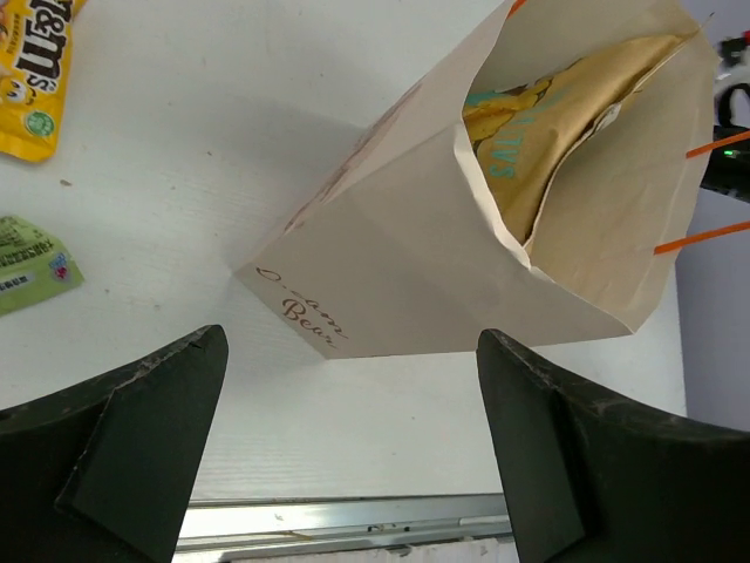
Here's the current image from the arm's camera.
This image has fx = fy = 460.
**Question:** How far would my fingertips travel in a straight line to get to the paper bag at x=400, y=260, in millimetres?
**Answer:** It's 75 mm.

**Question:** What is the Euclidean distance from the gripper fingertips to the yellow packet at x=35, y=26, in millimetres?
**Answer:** I estimate 317 mm.

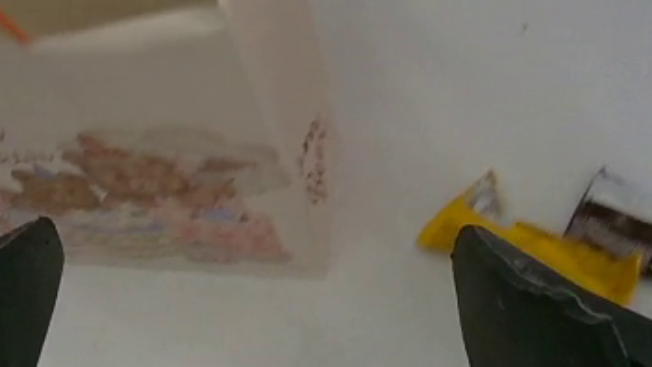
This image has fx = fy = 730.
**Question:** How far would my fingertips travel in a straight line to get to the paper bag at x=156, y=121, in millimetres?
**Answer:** It's 171 mm.

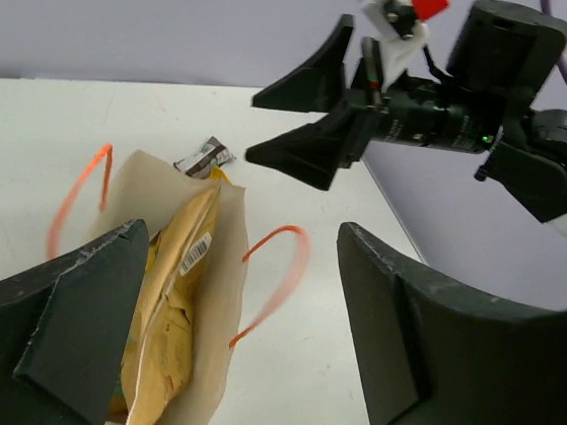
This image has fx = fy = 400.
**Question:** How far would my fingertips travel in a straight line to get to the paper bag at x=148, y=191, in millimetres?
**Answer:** It's 261 mm.

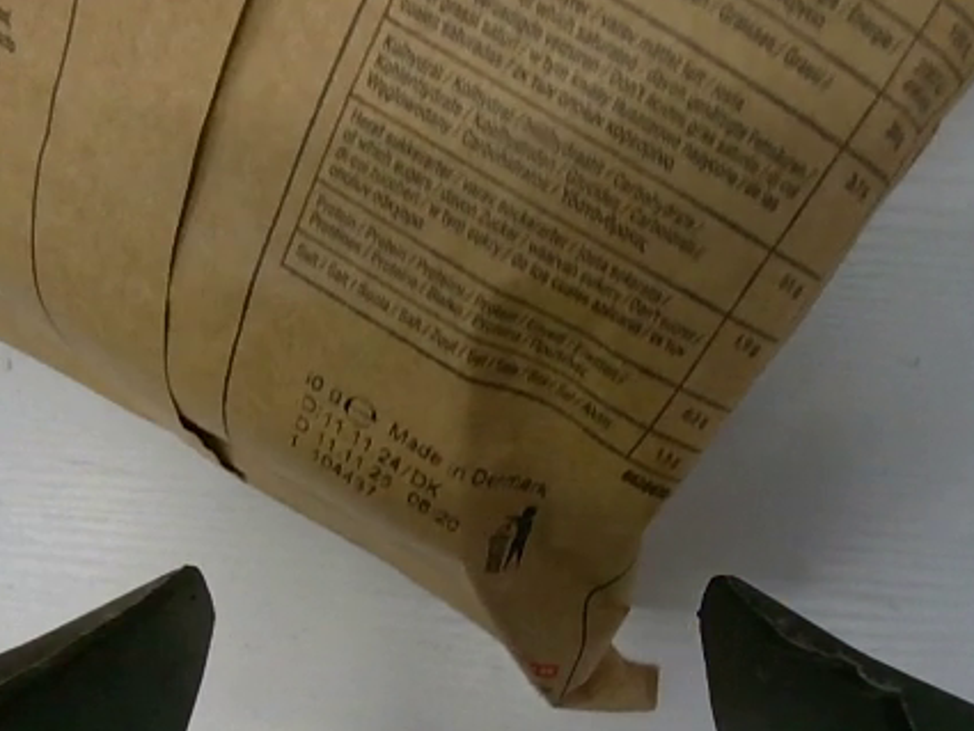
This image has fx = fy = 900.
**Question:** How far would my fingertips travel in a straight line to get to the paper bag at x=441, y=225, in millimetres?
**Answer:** It's 63 mm.

